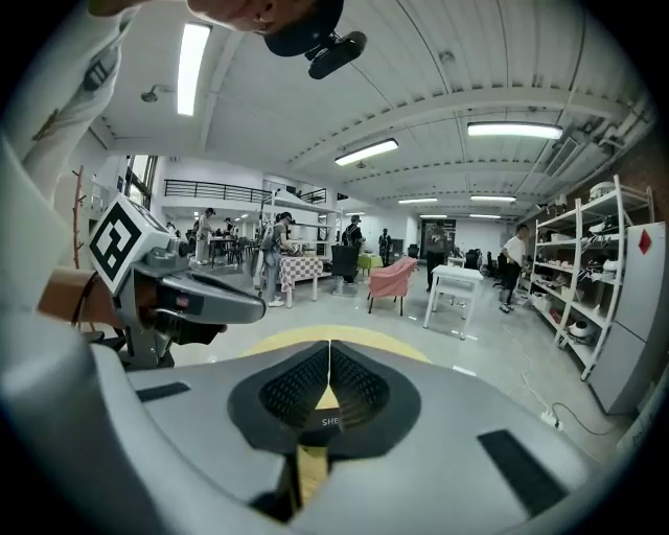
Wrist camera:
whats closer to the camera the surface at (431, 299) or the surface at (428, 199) the surface at (431, 299)
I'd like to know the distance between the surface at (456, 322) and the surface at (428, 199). ~384 cm
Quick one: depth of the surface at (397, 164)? ~305 cm
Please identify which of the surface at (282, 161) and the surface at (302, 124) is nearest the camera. the surface at (302, 124)
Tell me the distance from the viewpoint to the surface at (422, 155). ~254 cm
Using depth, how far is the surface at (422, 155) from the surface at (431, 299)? ~279 cm
